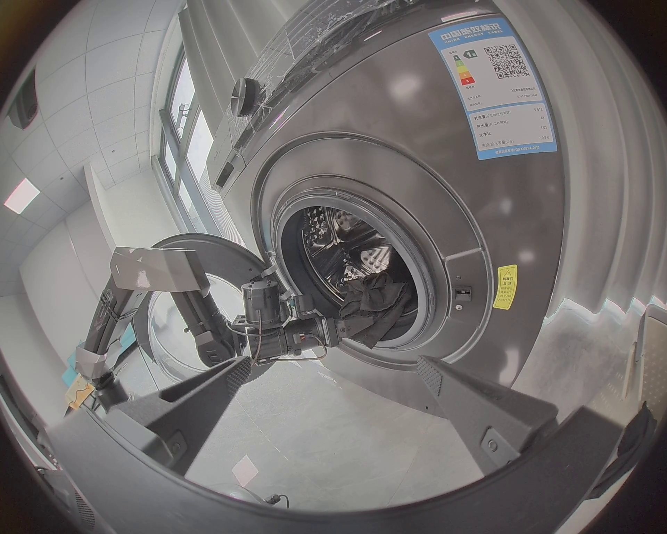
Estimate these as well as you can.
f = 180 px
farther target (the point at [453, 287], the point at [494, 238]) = The point at [453, 287].
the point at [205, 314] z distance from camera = 21.7 centimeters.
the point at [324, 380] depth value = 64.0 centimeters.
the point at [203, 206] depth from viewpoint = 210.3 centimeters.
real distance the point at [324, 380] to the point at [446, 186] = 73.9 centimeters.
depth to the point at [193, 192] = 198.9 centimeters.
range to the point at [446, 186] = 13.0 centimeters.
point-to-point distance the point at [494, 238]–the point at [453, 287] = 7.5 centimeters.
